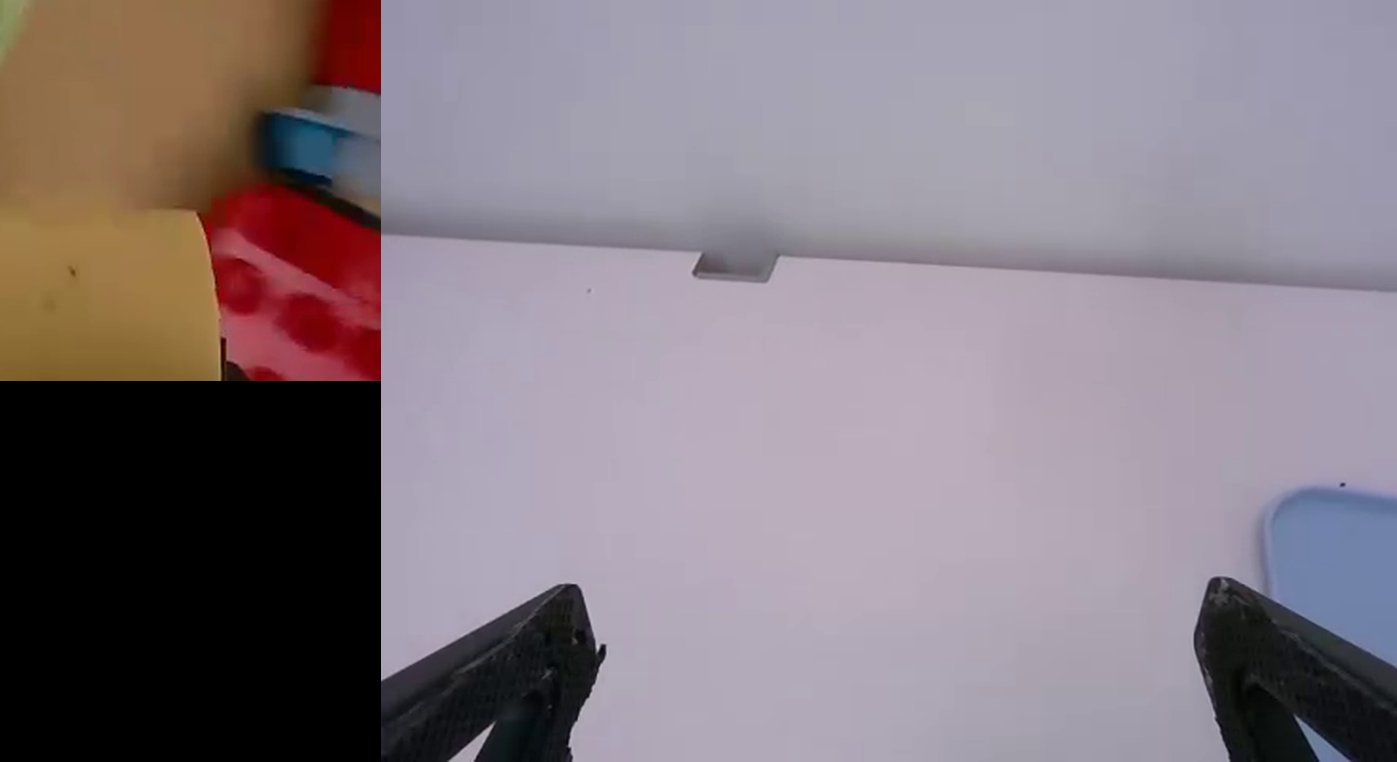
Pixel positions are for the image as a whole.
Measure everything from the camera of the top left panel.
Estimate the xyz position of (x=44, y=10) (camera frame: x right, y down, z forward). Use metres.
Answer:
(-0.028, -0.034, 0.137)

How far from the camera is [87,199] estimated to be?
0.14 meters

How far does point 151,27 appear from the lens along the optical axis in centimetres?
14.4

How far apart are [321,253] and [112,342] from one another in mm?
63

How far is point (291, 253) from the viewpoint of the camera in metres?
0.14

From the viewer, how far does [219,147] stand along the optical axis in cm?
15.2

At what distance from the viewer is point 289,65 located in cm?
15.5

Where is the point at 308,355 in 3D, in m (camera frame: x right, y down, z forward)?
(0.020, 0.029, 0.141)

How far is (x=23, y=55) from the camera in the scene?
137 mm

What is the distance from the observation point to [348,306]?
0.462ft

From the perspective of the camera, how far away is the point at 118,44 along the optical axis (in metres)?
0.14

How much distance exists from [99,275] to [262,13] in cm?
8.4

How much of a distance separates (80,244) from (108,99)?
6.2 cm

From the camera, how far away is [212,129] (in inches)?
5.96

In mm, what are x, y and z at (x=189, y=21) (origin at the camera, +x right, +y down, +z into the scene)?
(0, -33, 146)

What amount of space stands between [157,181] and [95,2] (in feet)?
0.12

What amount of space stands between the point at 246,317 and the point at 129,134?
41 mm
